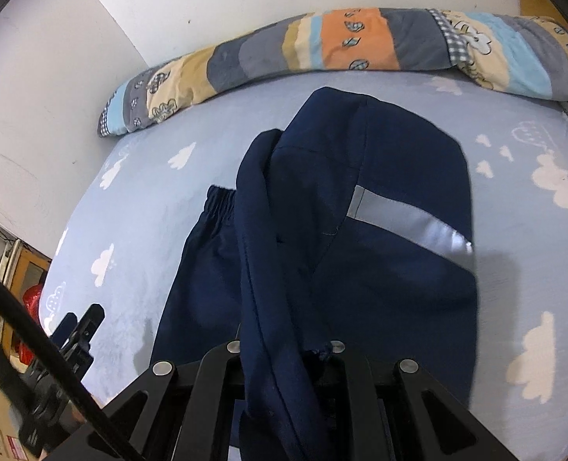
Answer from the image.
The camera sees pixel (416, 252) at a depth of 20 cm.
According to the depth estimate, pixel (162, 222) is 39 cm from the camera.
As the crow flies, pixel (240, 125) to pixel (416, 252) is 42 cm.
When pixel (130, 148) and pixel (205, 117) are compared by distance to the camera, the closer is pixel (205, 117).
